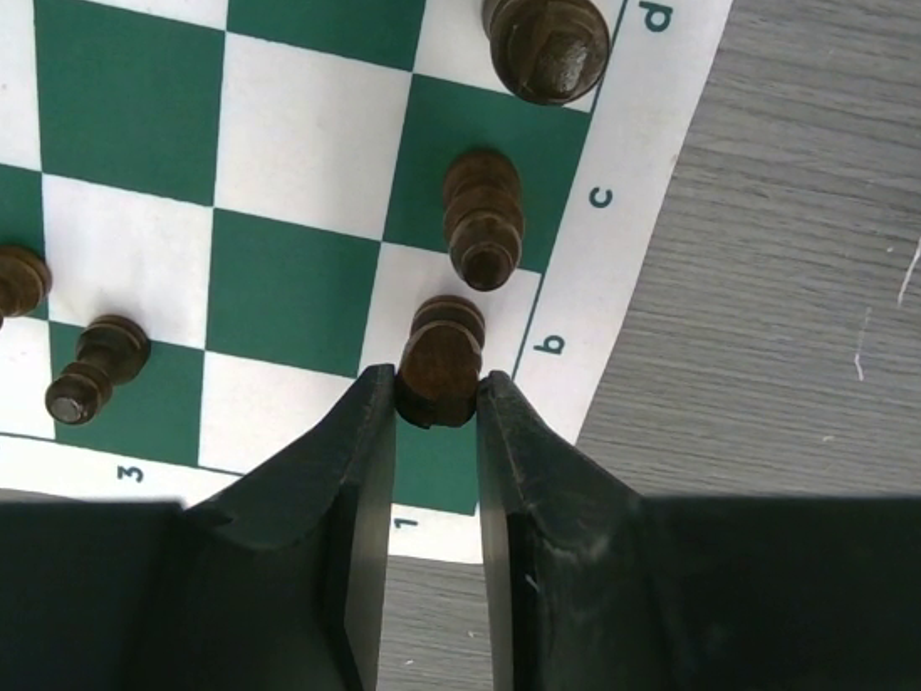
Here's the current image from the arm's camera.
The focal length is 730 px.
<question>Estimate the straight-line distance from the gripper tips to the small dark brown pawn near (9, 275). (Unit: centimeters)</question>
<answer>The gap from the gripper tips to the small dark brown pawn near (9, 275) is around 9.4 cm.</answer>
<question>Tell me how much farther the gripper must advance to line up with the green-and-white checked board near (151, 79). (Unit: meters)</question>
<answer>The remaining forward travel before the fingers are even with the green-and-white checked board near (151, 79) is 0.044 m.</answer>
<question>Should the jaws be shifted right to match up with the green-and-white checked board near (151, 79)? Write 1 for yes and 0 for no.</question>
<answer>0</answer>
